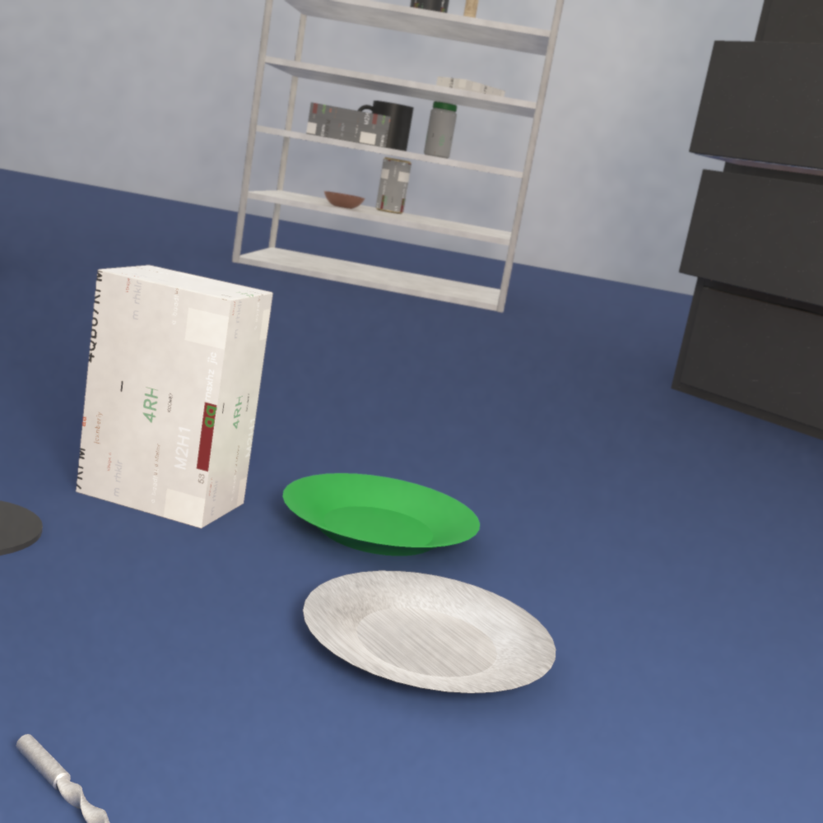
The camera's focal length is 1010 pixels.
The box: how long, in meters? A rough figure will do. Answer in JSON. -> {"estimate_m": 0.18}
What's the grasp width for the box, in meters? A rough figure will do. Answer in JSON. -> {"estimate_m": 0.12}
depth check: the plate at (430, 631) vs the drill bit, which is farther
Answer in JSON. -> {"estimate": "plate"}
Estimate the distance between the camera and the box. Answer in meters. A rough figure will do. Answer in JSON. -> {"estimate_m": 0.70}
